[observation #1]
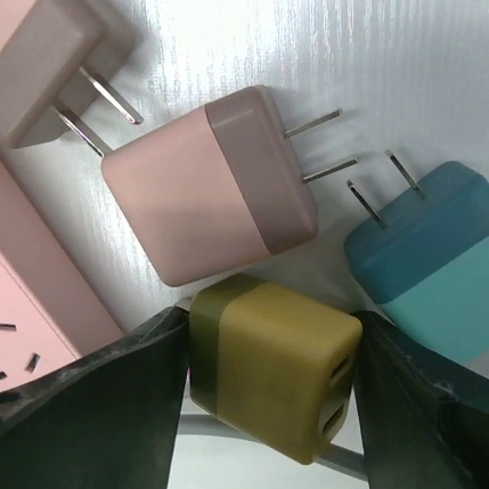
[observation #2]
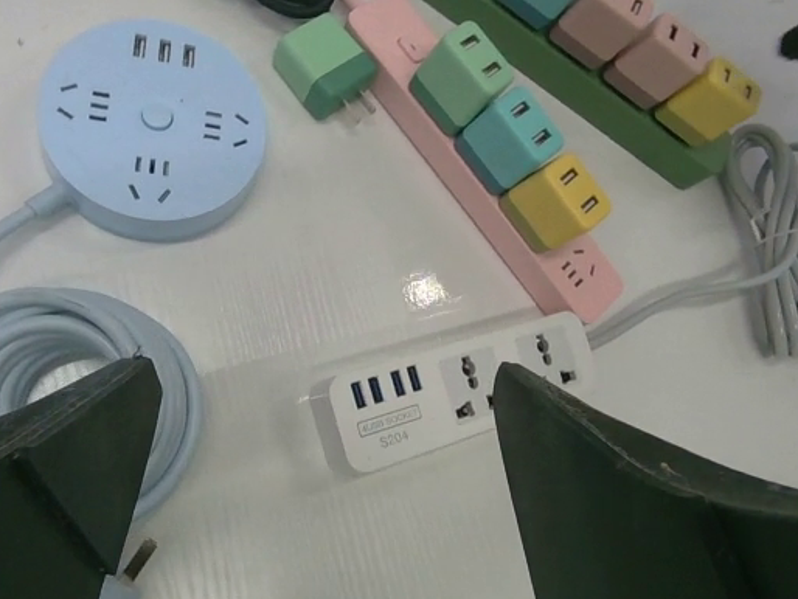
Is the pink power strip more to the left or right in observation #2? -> Right
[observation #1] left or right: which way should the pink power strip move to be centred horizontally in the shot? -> Right
